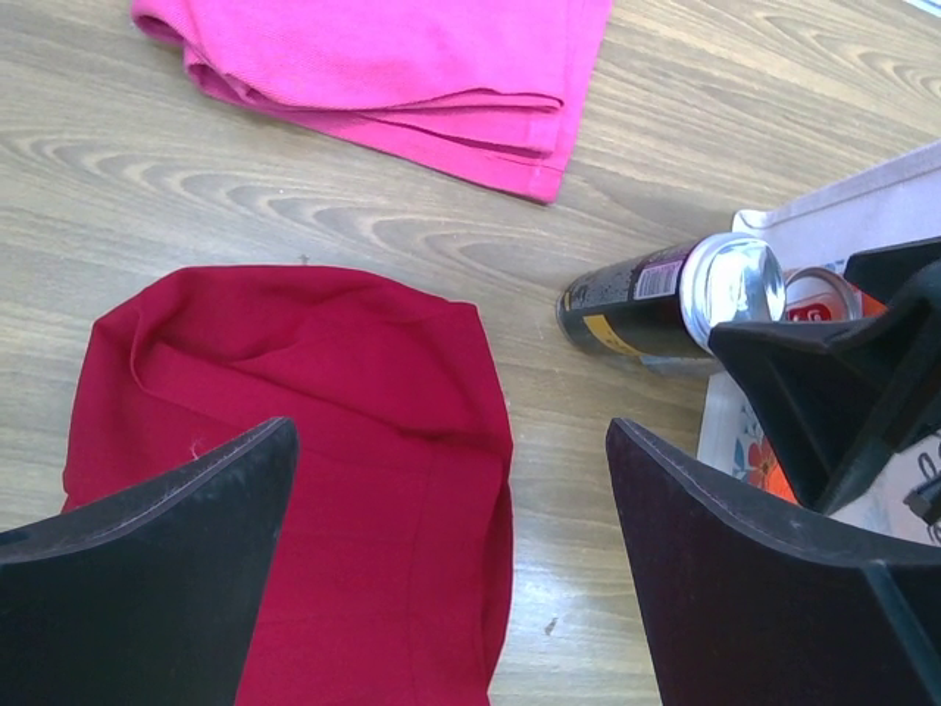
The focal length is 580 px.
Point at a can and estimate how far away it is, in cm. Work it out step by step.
Pixel: (657, 302)
Endpoints: (657, 251), (688, 357)
Span in the image = √((688 - 657)² + (357 - 251)²) = 110 px
True span ≈ 5.5 cm
Depth = focal length · true span / span in the image = 580 · 5.5 / 110 = 29.0 cm
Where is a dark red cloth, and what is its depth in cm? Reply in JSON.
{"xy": [387, 606], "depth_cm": 31.2}
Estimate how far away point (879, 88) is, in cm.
47.0
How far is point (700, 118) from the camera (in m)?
0.426
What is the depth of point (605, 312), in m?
0.320
